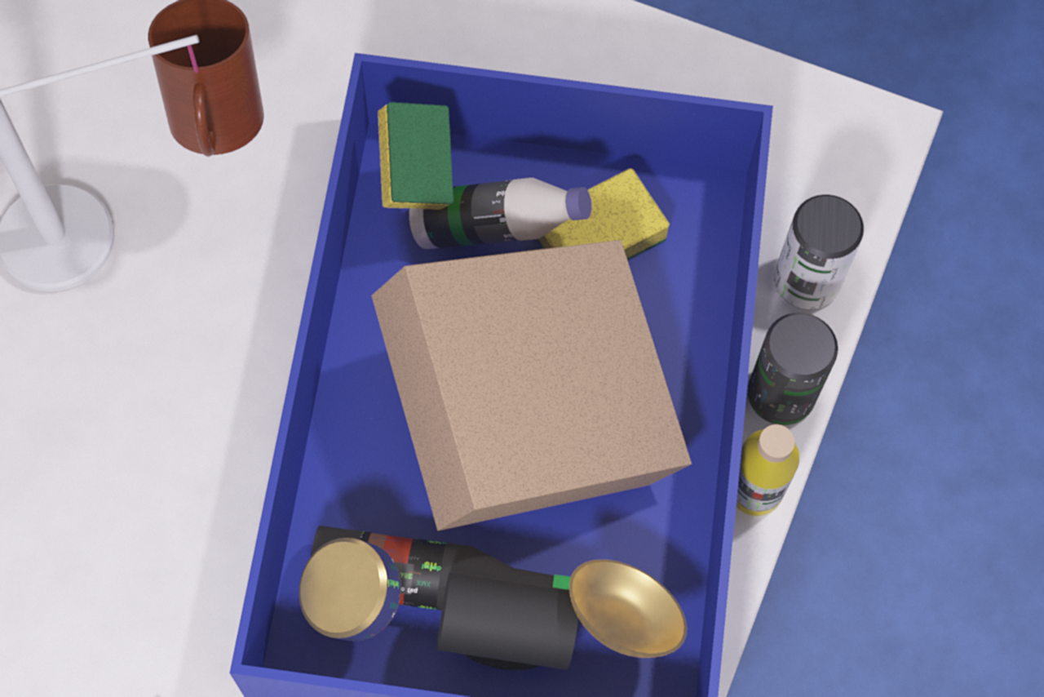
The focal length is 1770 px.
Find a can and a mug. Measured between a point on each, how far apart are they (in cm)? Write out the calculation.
Can: pixel (792, 368), depth ≈ 156.3 cm
Mug: pixel (210, 93), depth ≈ 153.0 cm
Offset across the image ≈ 56.1 cm
Depth offset = 156.3 - 153.0 = 3.3 cm
Total distance = √(offset across the image² + depth offset²) = √(56.1² + 3.3²) = 56.2 cm
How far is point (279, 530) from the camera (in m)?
1.562
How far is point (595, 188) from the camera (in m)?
1.724
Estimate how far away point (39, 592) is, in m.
1.598
